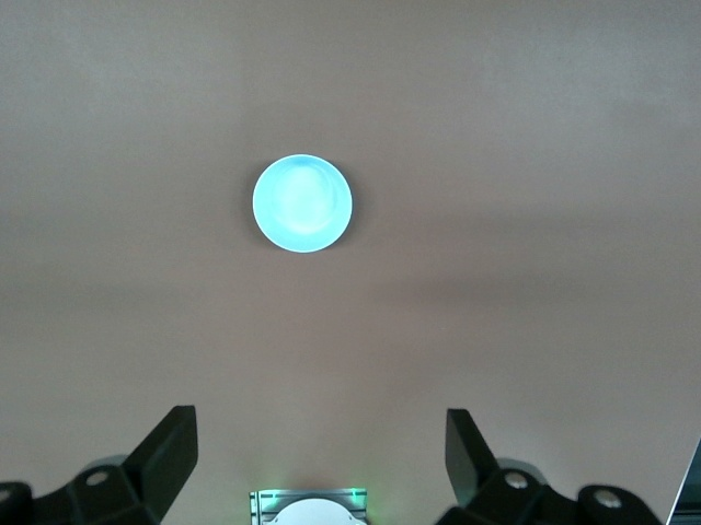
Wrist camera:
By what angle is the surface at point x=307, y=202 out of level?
roughly 1°
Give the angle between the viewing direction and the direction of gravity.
roughly 18°
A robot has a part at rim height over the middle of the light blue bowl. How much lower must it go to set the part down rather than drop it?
roughly 3.8 centimetres
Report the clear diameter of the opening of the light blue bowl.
roughly 11.2 centimetres
